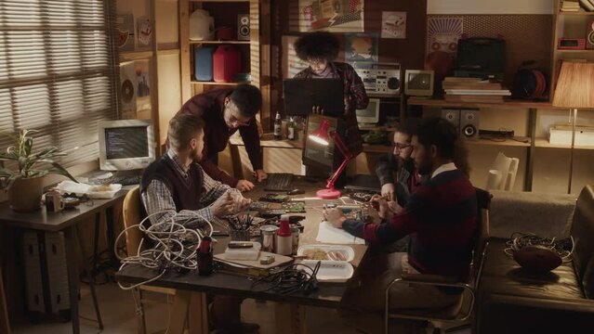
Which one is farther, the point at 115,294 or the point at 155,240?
the point at 115,294

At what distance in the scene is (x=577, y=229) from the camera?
150 inches

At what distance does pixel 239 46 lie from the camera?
5.95 metres

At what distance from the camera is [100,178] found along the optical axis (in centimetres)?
425

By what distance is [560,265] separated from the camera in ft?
12.0

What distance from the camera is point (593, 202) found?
3645mm

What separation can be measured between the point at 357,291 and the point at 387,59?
10.2ft

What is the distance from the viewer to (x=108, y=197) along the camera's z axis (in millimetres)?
3879

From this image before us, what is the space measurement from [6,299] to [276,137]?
8.26ft

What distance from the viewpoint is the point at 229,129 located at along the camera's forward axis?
4.09 metres

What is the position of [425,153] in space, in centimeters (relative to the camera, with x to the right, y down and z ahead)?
(57, -6, 289)

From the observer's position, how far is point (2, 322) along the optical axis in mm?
3469

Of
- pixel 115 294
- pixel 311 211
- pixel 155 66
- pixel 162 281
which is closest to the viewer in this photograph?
pixel 162 281

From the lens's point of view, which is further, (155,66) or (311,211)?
(155,66)

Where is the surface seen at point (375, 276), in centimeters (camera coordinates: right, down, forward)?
(38, 53, 314)

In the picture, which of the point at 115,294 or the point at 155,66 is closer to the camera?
the point at 115,294

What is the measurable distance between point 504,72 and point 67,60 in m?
3.37

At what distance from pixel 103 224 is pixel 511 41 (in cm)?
351

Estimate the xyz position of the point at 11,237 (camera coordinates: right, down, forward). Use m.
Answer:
(-1.69, 0.42, 3.85)

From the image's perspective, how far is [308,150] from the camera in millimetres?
3971

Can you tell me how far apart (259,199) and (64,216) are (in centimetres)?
106

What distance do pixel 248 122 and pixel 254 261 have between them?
1.77m

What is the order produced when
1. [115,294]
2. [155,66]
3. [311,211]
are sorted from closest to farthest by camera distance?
[311,211] < [115,294] < [155,66]
